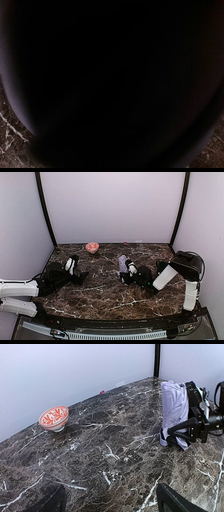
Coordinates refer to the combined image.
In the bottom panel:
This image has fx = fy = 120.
tcp to the bowl at (54, 417) along the approach axis, how far
A) 6.4 inches
B) 1.4 inches
C) 13.5 inches
D) 3.0 inches

C) 13.5 inches

In the wrist cam, what up/down offset separates the end effector's pointing axis from the umbrella at (172, 403)?
A) up 1.6 inches
B) down 1.6 inches

A) up 1.6 inches

What's the approach-axis offset to the umbrella at (172, 403) from the fingertips?
A) 16.3 inches
B) 25.1 inches
C) 6.9 inches
D) 10.6 inches

C) 6.9 inches

how far left or right do the fingers have to go to be in line with the umbrella at (172, 403)
A) left 5.4 inches
B) right 5.4 inches

B) right 5.4 inches

